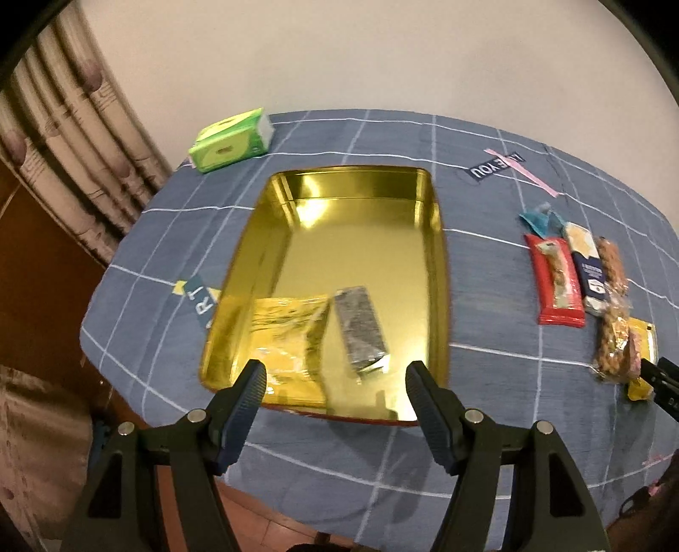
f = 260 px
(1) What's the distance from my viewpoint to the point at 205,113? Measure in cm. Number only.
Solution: 50.2
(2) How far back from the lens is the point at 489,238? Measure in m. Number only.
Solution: 0.242
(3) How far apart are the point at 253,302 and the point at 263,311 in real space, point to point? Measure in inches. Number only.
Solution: 0.7
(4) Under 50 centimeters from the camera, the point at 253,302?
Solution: yep
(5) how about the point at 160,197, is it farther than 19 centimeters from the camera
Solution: yep
